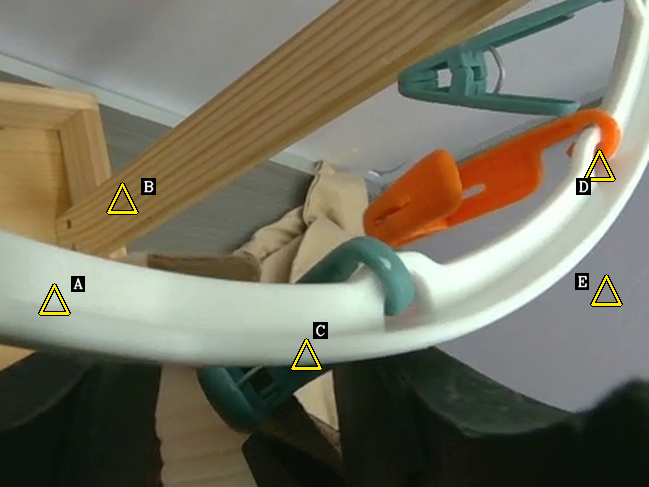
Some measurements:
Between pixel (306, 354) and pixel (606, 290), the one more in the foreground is pixel (306, 354).
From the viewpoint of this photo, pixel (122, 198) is 436mm away.
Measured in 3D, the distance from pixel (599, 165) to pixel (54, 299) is 127mm.
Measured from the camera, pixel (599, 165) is 151mm away.
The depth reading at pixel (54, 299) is 64mm.
